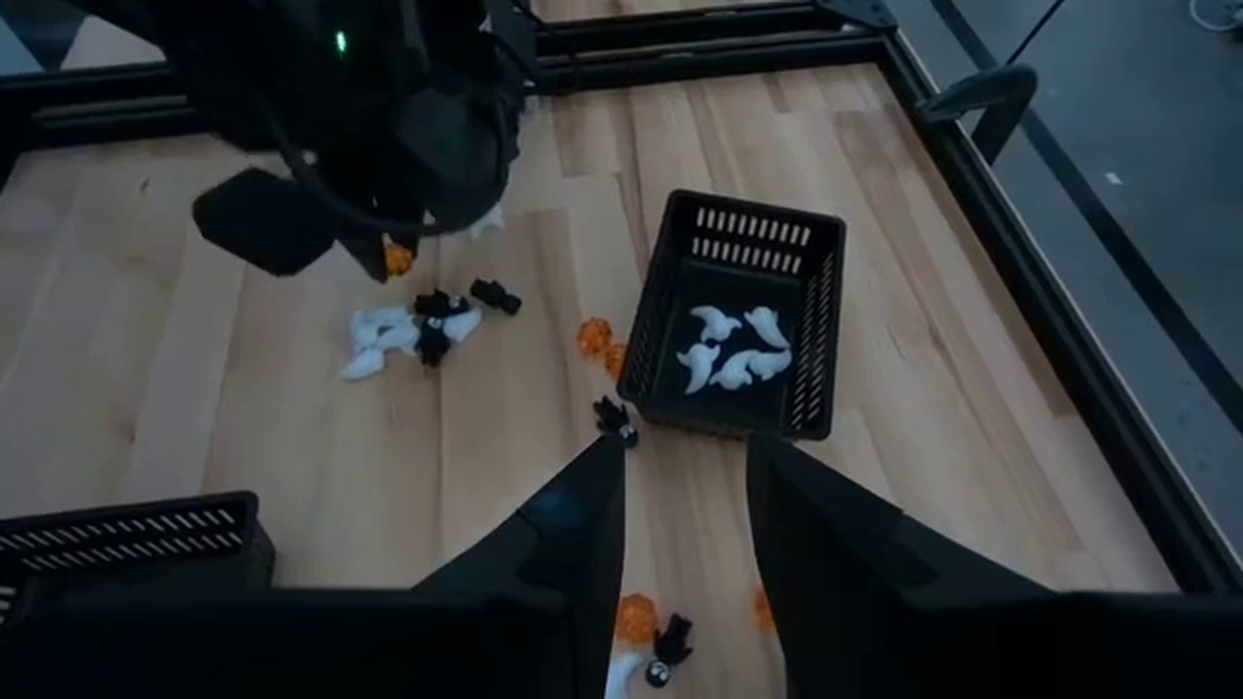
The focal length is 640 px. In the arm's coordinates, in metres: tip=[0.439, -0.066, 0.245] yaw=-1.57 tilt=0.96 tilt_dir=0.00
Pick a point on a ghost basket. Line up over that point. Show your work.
Ghost basket: pixel (748, 319)
Where the gripper would land: (646, 667)
Error right in the picture ≈ 0.069 m
Error up in the picture ≈ 0.203 m
Picture right, in the arm's axes = (cos(yaw), sin(yaw)) = (cos(-1.57), sin(-1.57)) = (0.001, -1.000)
Picture up, in the arm's axes = (-sin(yaw), cos(yaw)) = (1.000, 0.001)
Move = error right × picture right + error up × picture up = 0.069 × (0.001, -1.000) + 0.203 × (1.000, 0.001) = (0.203, -0.069) m
New position = tip + move = (0.439, -0.066) + (0.203, -0.069) = (0.642, -0.135) m
Distance to move = √(0.203² + (-0.069)²) = 0.214 m
Lined up before the move (within 0.02 m)? 0.214 ≥ 0.02, so no
